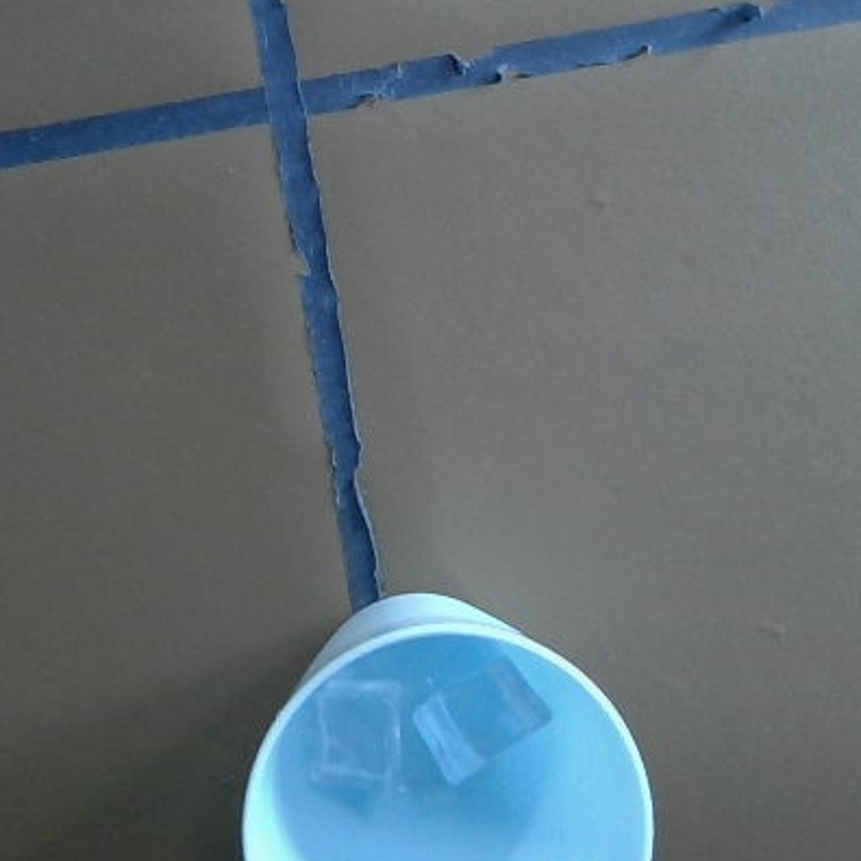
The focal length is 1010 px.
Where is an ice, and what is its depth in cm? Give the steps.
Pixel: (490, 709)
Opposite edges: (430, 751), (526, 683)
Span in the image = sqrt((526 - 430)^2 + (751 - 683)^2) = 118 px
Physical span ≈ 3.1 cm
Depth = focal length * physical span / span in the image = 1010 * 3.1 / 118 = 26.5 cm
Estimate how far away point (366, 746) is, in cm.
26.2
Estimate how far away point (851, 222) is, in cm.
27.1
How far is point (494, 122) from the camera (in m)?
0.271
